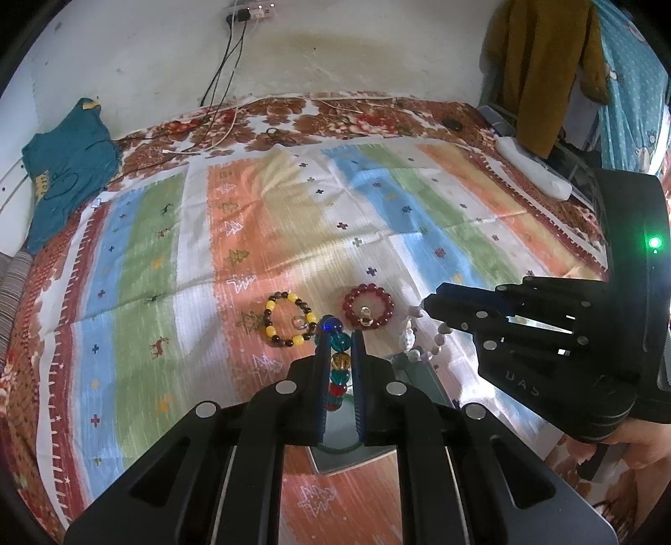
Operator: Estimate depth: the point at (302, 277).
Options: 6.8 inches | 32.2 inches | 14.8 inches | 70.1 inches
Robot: 14.8 inches
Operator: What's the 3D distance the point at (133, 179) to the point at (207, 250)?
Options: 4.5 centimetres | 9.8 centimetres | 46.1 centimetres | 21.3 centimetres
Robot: 46.1 centimetres
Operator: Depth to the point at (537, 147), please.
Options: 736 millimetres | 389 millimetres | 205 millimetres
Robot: 736 millimetres
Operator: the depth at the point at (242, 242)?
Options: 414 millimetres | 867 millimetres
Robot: 414 millimetres
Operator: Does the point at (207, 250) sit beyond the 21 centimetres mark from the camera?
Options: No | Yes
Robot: Yes
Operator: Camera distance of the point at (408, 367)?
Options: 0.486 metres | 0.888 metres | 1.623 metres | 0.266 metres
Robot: 0.266 metres
